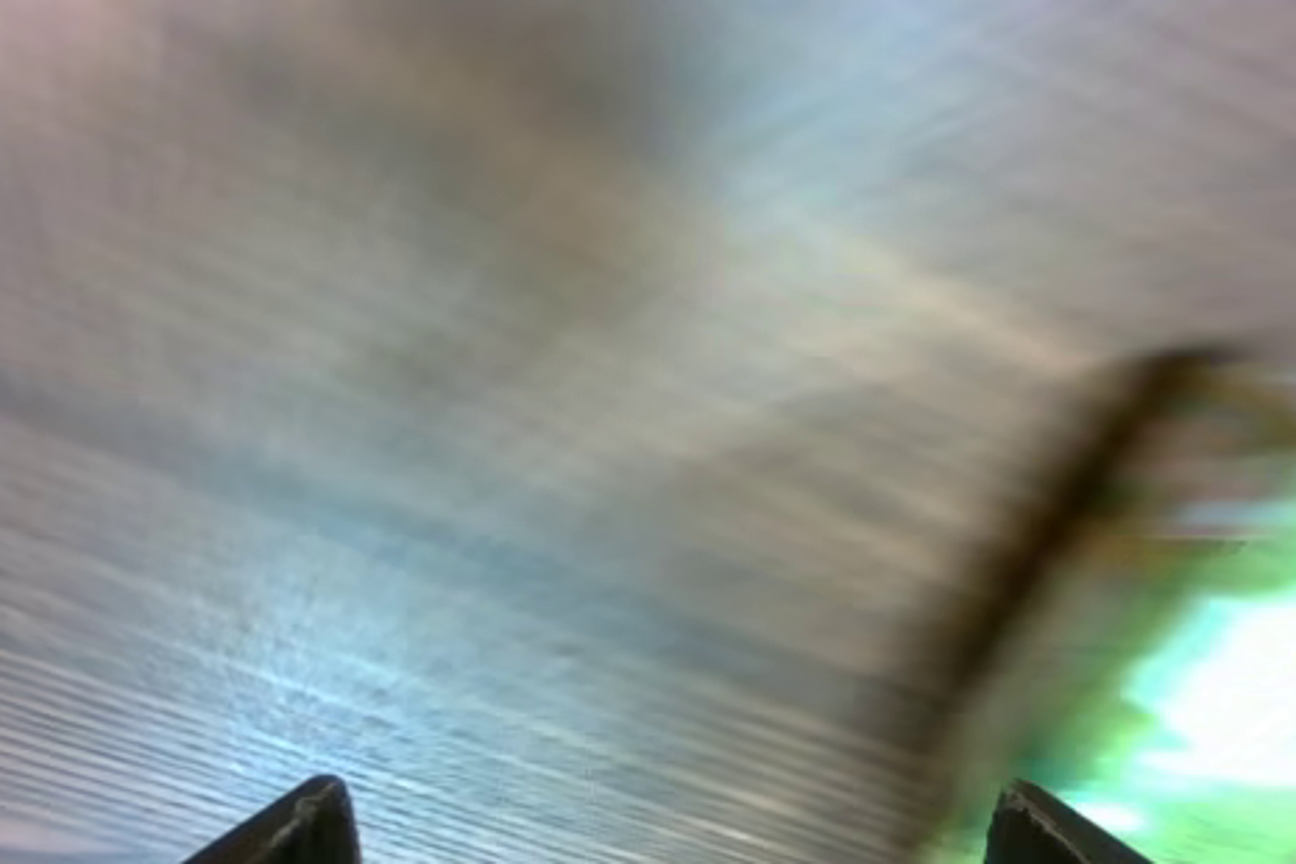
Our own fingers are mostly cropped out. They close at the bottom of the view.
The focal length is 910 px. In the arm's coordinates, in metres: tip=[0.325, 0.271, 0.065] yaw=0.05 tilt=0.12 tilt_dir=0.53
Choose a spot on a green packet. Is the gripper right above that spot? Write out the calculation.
Green packet: pixel (1283, 642)
Where the gripper would land: (624, 551)
Error right in the picture ≈ 0.123 m
Error up in the picture ≈ -0.019 m
Picture right, in the arm's axes = (cos(yaw), sin(yaw)) = (cos(0.05), sin(0.05)) = (0.999, 0.050)
Picture up, in the arm's axes = (-sin(yaw), cos(yaw)) = (-0.050, 0.999)
Move = error right × picture right + error up × picture up = 0.123 × (0.999, 0.050) + (-0.019) × (-0.050, 0.999) = (0.124, -0.013) m
Goal = tip + move = (0.325, 0.271) + (0.124, -0.013) = (0.449, 0.258) m
Distance to move = √(0.124² + (-0.013)²) = 0.125 m
Lined up (within 0.02 m)? 0.125 ≥ 0.02, so no
